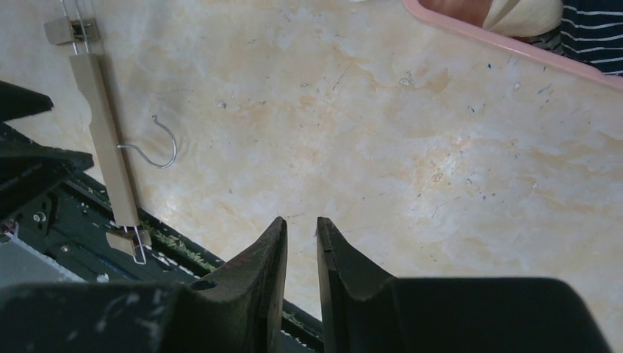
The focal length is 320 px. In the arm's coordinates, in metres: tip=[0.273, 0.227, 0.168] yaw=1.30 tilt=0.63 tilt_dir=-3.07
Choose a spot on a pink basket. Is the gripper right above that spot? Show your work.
Pink basket: pixel (506, 45)
Going straight down, the gripper lands at: (345, 155)
Error right in the picture ≈ 0.095 m
Error up in the picture ≈ 0.083 m
Picture right, in the arm's axes = (cos(yaw), sin(yaw)) = (cos(1.30), sin(1.30)) = (0.267, 0.964)
Picture up, in the arm's axes = (-sin(yaw), cos(yaw)) = (-0.964, 0.267)
Move = error right × picture right + error up × picture up = 0.095 × (0.267, 0.964) + 0.083 × (-0.964, 0.267) = (-0.055, 0.114) m
Target = tip + move = (0.273, 0.227) + (-0.055, 0.114) = (0.218, 0.341) m
Length of the move = √((-0.055)² + 0.114²) = 0.127 m
Lined up (within 0.02 m)? 0.127 ≥ 0.02, so no
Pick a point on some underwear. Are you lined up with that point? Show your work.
Underwear: pixel (593, 35)
Going straight down, the gripper lands at: (345, 155)
Error right in the picture ≈ 0.131 m
Error up in the picture ≈ 0.087 m
Picture right, in the arm's axes = (cos(yaw), sin(yaw)) = (cos(1.30), sin(1.30)) = (0.267, 0.964)
Picture up, in the arm's axes = (-sin(yaw), cos(yaw)) = (-0.964, 0.267)
Move = error right × picture right + error up × picture up = 0.131 × (0.267, 0.964) + 0.087 × (-0.964, 0.267) = (-0.049, 0.150) m
Target = tip + move = (0.273, 0.227) + (-0.049, 0.150) = (0.224, 0.377) m
Length of the move = √((-0.049)² + 0.150²) = 0.158 m
Lined up (within 0.02 m)? 0.158 ≥ 0.02, so no
